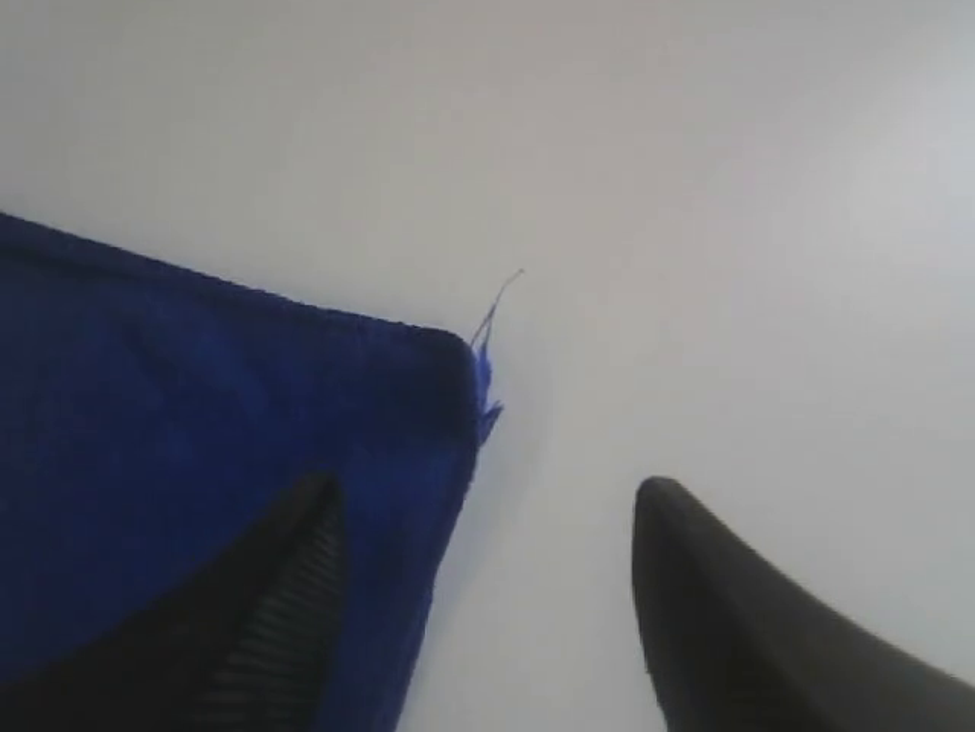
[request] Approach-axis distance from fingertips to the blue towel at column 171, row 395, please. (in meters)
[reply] 0.099 meters.
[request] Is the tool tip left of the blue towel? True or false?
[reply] False.
